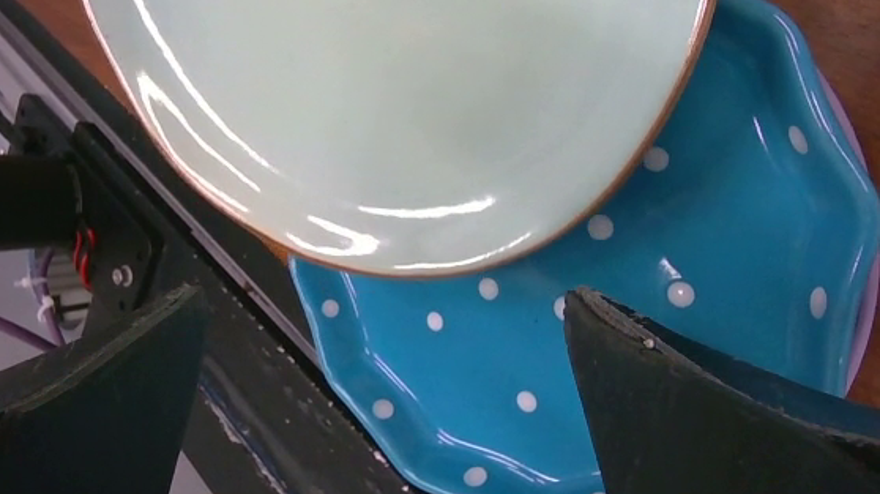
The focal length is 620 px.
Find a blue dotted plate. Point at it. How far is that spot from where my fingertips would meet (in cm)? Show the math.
Where the fingertips would meet: pixel (382, 299), depth ≈ 14.9 cm
Blue dotted plate: pixel (738, 237), depth ≈ 17.0 cm
Ahead = object depth - fingertip depth = 17.0 - 14.9 = 2.1 cm
Right of the fingertips ≈ 9.8 cm
Down from the fingertips ≈ -1.4 cm
Total distance = √(ahead² + right² + down²) = √(2.1² + 9.8² + (-1.4)²) = 10.1 cm
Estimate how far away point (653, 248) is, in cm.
18.6
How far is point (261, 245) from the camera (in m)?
0.33
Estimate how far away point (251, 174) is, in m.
0.22
